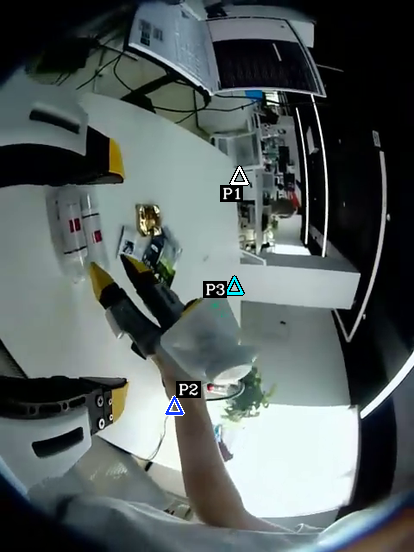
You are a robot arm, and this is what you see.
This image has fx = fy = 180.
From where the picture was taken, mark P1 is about 2.02 m away.
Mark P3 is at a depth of 1.13 m.
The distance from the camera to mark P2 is 0.16 m.
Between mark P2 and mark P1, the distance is 2.41 m.
